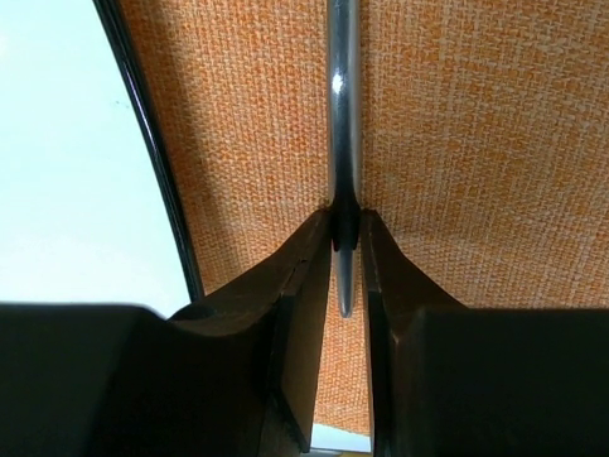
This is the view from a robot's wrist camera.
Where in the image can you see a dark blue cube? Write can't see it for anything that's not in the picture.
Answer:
can't see it
How far is the slim metal utensil from the end effector fingertips in centimeters? Write can't see it for anything that's not in the picture.
Answer:
~5.9cm
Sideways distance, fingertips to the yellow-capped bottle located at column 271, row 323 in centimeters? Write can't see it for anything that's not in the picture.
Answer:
can't see it
Give the pixel coordinates of the placemat. Write can't see it for anything that's not in the picture.
Answer:
column 517, row 73
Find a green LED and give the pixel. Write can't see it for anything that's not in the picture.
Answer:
can't see it
